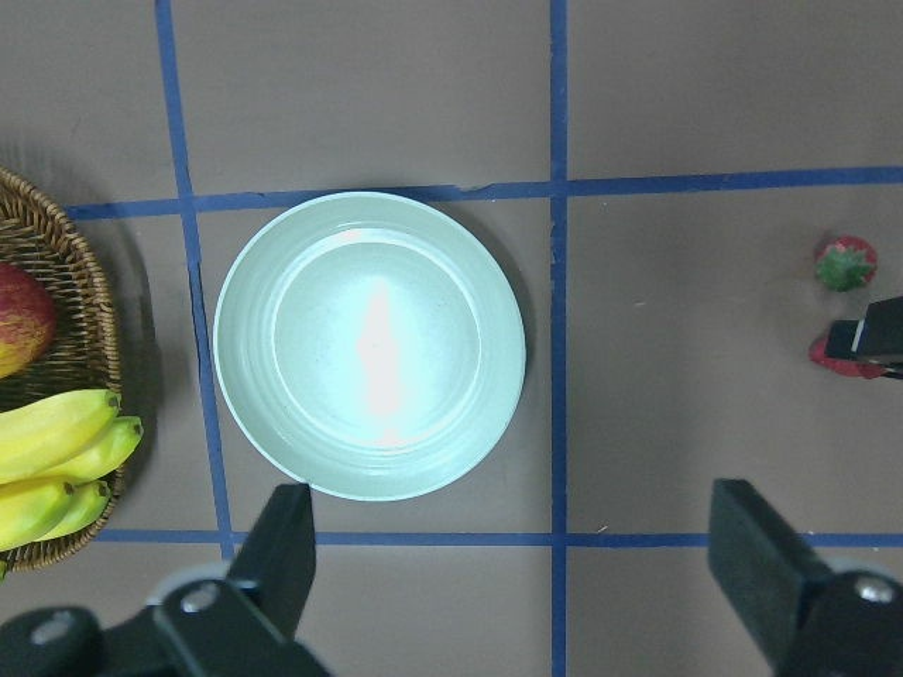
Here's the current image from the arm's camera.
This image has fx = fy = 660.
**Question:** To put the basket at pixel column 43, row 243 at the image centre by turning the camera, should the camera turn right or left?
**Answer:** left

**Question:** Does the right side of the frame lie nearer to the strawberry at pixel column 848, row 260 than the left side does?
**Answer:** yes

